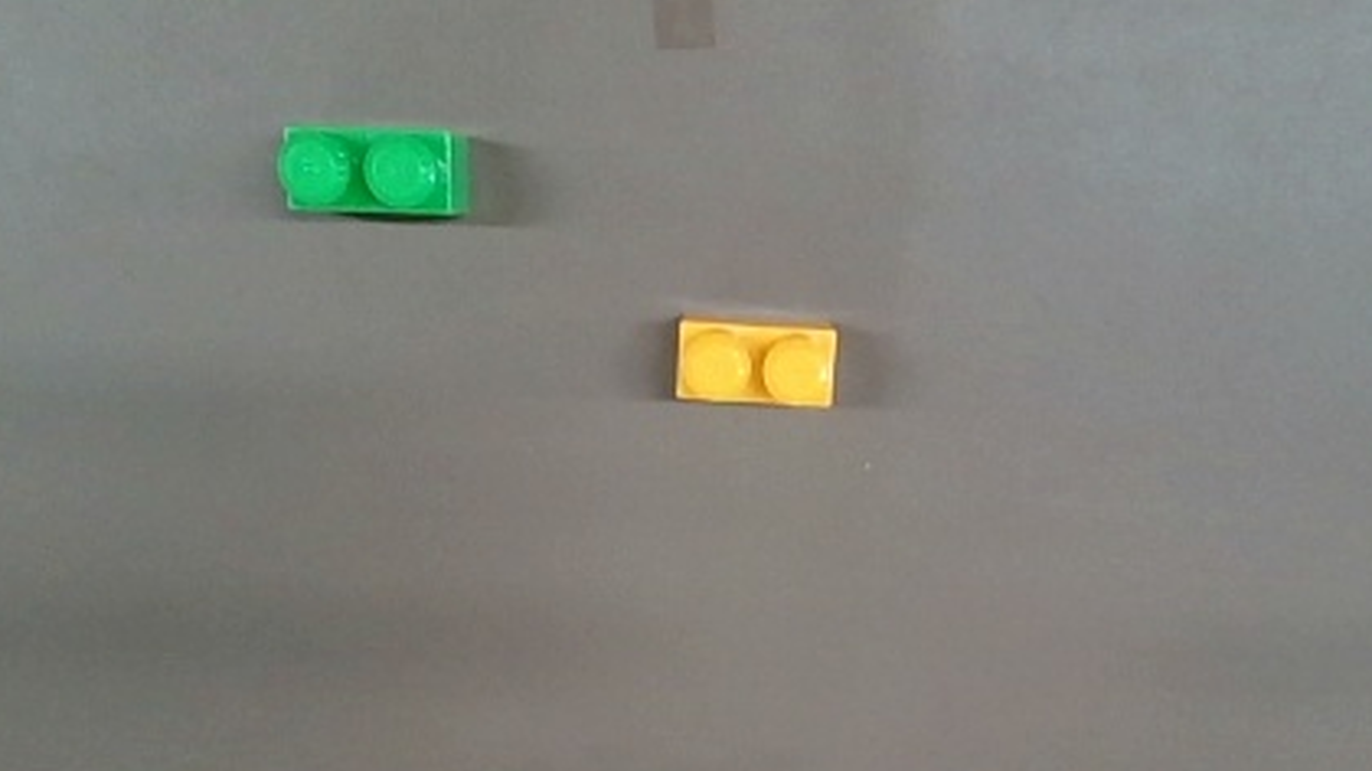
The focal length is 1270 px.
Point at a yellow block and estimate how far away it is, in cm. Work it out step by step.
Pixel: (733, 364)
Opposite edges: (676, 359), (833, 367)
Size in the image = sqrt((833 - 676)^2 + (367 - 359)^2) = 157 px
Real size: about 6.2 cm
Distance = focal length * real size / size in the image = 1270 * 6.2 / 157 = 50.2 cm
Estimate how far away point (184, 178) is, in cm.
51.0
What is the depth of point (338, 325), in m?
0.53
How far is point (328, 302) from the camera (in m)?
0.53
